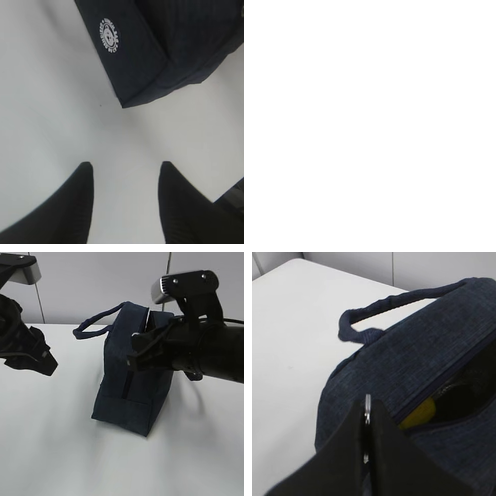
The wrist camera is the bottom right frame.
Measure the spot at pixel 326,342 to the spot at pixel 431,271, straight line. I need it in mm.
The estimated distance from the spot at pixel 431,271 to the spot at pixel 326,342 is 269 millimetres.
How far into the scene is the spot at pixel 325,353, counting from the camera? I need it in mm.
The camera is separated from the spot at pixel 325,353 by 468 millimetres.
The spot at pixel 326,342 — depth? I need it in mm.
In camera coordinates, the spot at pixel 326,342 has a depth of 485 millimetres.
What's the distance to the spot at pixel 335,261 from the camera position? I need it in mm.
The depth of the spot at pixel 335,261 is 715 millimetres.
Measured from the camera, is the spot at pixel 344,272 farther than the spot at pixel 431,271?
Yep
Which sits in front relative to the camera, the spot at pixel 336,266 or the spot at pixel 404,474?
Looking at the spot at pixel 336,266 and the spot at pixel 404,474, what sits nearer the lens is the spot at pixel 404,474.
